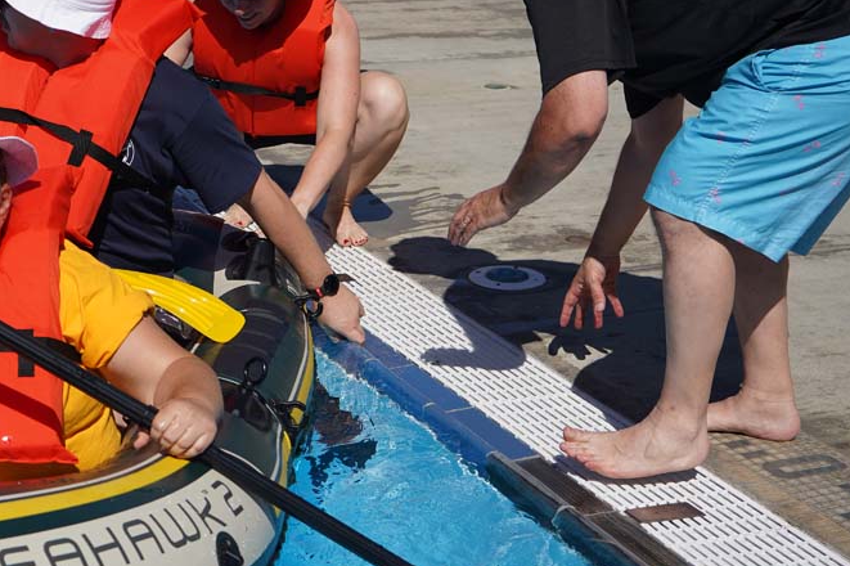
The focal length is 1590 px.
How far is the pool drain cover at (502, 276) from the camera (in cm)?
536.3
